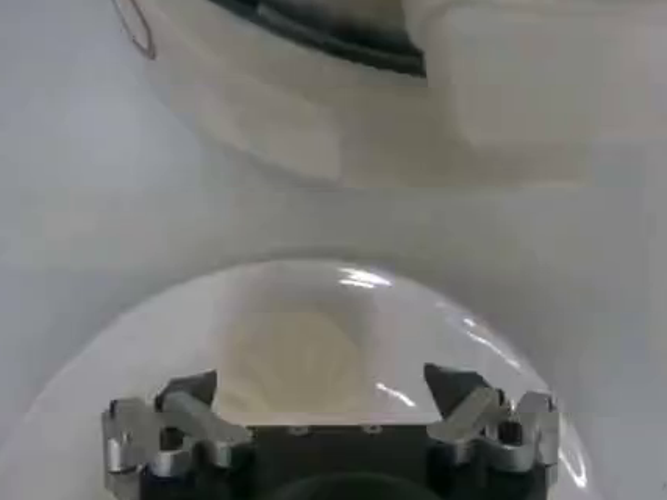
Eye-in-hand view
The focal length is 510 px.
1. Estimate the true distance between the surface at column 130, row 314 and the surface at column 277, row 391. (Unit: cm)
Roughly 8.2 cm
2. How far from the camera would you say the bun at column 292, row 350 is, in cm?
Roughly 25.7 cm
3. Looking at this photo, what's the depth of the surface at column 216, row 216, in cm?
Roughly 27.7 cm
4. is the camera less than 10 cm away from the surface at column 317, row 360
No
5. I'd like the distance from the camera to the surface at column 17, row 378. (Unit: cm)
Roughly 24.6 cm
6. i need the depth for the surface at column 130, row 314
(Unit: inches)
Roughly 9.3 in
